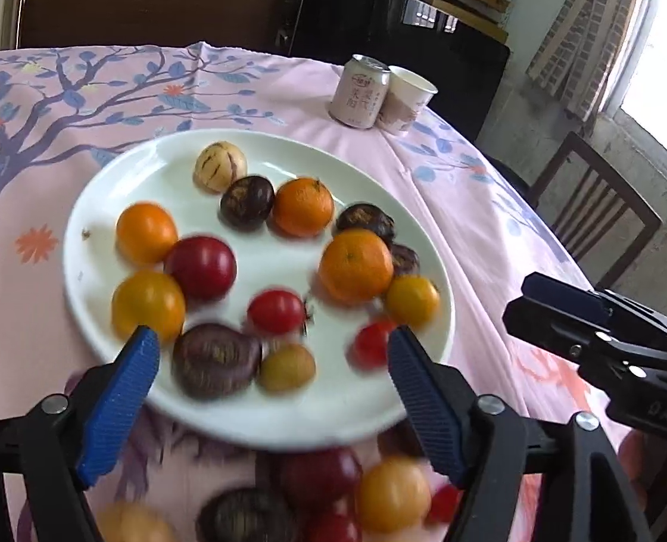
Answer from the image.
Input: What depth would a depth sensor at the camera report for point (530,283), in millimeters? Number only.
Output: 200
Input: How far away from the viewer does point (198,302) sit, in millimeters? Number only.
Output: 190
Input: Along the viewing direction, how far away is point (401,149), in millimeters? Number only.
Output: 459
